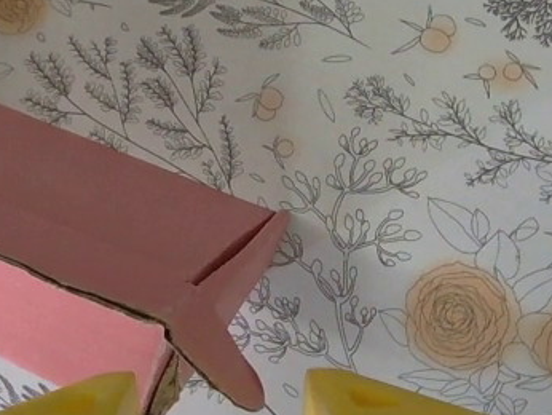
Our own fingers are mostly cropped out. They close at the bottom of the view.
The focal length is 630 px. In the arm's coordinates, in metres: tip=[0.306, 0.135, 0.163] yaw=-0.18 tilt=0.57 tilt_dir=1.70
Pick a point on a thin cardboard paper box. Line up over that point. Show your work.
Thin cardboard paper box: at (78, 259)
Going straight down, the gripper lands at: (290, 292)
Offset right in the picture ≈ -0.025 m
Offset up in the picture ≈ 0.021 m
Picture right, in the arm's axes = (cos(yaw), sin(yaw)) = (cos(-0.18), sin(-0.18)) = (0.984, -0.179)
Picture up, in the arm's axes = (-sin(yaw), cos(yaw)) = (0.179, 0.984)
Move = offset right × picture right + offset up × picture up = -0.025 × (0.984, -0.179) + 0.021 × (0.179, 0.984) = (-0.021, 0.025) m
Target = tip + move = (0.306, 0.135) + (-0.021, 0.025) = (0.285, 0.160) m
Length of the move = √((-0.021)² + 0.025²) = 0.033 m
Lined up to begin with (within 0.02 m)? 0.033 ≥ 0.02, so no
